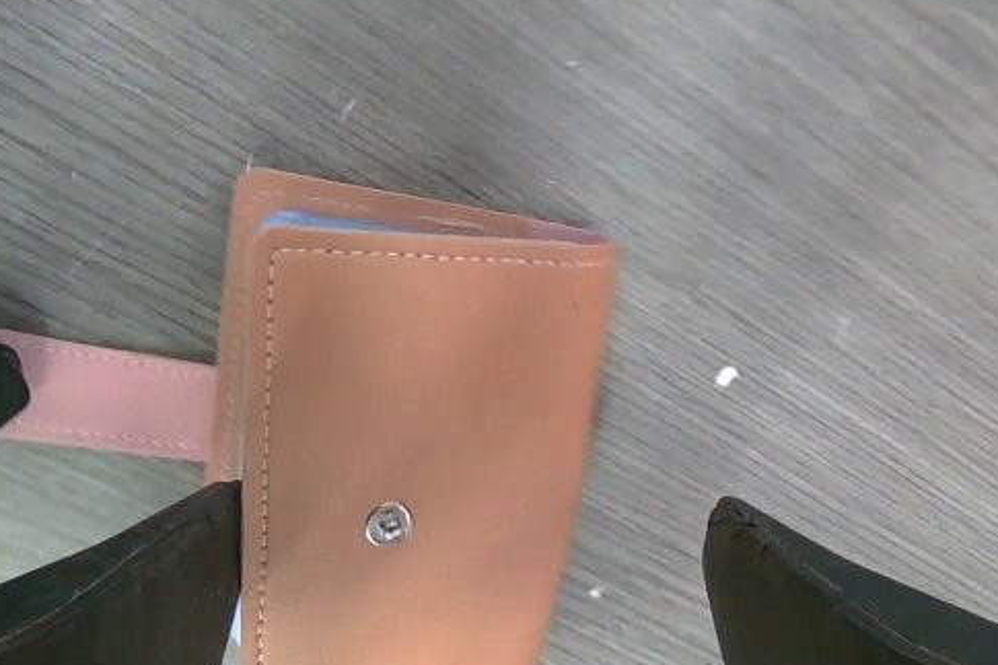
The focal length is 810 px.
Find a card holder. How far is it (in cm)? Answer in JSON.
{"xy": [398, 396], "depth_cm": 14.2}
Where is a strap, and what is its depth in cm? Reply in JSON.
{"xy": [97, 396], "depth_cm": 16.8}
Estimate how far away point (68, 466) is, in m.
0.17
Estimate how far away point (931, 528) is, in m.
0.21
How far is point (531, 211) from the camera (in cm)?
16.8
